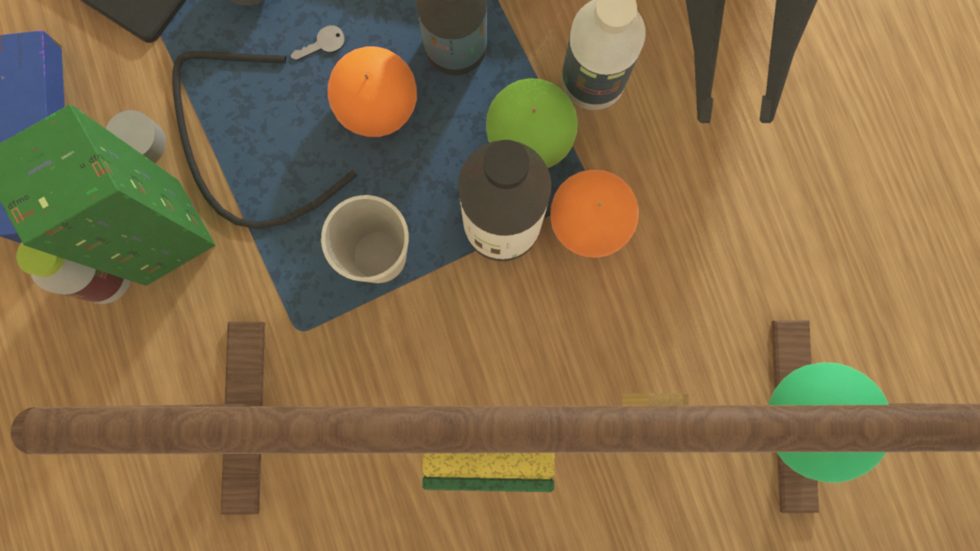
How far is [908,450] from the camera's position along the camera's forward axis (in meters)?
0.41

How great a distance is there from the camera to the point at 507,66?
0.82m

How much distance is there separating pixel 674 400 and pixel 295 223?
17.08 inches

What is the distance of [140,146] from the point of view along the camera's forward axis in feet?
2.55

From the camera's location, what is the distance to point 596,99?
783 millimetres

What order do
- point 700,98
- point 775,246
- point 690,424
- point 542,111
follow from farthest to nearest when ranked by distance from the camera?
point 775,246 > point 542,111 > point 700,98 > point 690,424

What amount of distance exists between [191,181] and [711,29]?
458 millimetres

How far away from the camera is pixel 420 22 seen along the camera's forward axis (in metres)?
0.74

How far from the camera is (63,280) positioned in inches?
27.43

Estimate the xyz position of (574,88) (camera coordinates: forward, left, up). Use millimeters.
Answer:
(780, -72, 160)

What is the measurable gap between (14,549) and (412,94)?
0.50 meters

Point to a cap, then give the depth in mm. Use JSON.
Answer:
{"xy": [138, 133], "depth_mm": 780}

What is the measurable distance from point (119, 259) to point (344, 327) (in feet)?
0.62

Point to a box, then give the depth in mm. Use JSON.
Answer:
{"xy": [96, 200], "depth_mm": 585}

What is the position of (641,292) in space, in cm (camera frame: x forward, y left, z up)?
(79.0, -13.2, -1.5)

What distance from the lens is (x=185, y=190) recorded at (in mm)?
802

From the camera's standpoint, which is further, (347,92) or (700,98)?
(347,92)

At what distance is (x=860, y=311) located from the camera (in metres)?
0.79

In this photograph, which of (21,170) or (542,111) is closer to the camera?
(21,170)
